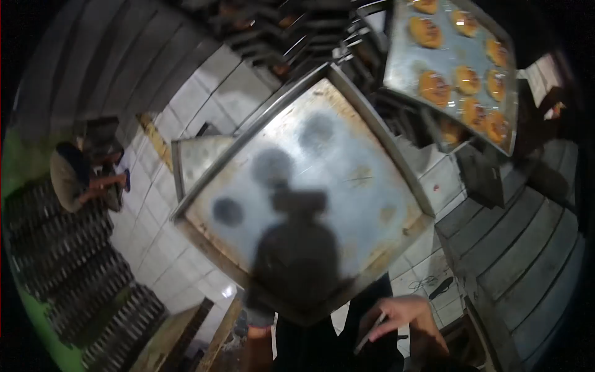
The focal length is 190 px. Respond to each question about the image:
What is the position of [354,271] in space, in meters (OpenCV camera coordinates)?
(0.151, 0.217, 0.458)

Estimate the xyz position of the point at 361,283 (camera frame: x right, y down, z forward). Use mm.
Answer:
(166, 244, 436)

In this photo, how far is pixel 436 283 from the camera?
3.858 feet

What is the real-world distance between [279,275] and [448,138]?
0.552m

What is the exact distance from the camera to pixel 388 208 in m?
0.438

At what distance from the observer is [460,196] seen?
0.920m

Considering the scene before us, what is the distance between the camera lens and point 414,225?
1.418 feet

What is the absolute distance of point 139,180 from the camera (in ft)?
4.135

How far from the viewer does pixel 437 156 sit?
886 mm

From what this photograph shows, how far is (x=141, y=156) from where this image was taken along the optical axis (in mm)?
1185

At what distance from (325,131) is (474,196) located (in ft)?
4.664

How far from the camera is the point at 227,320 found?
2.584 feet

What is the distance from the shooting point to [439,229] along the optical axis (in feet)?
3.107

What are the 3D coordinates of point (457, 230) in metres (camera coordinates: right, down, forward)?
(0.916, 0.241, 0.801)
